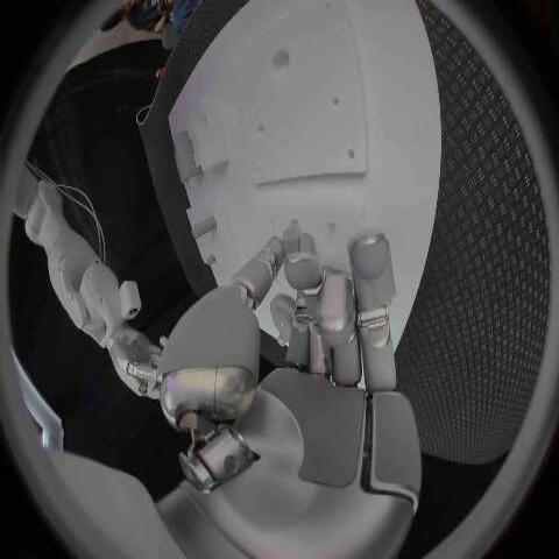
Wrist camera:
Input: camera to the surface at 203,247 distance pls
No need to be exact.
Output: around 28 cm
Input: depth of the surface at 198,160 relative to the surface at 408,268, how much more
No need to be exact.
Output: around 8 cm
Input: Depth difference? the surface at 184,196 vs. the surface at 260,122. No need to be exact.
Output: around 17 cm
